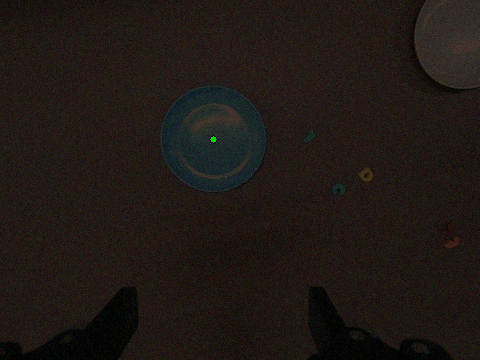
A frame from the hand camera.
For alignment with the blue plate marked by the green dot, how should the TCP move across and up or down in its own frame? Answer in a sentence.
Shift it 4.6 cm left and 11.2 cm up.
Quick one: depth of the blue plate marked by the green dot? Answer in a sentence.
It's roughly 56.1 cm from the lens.
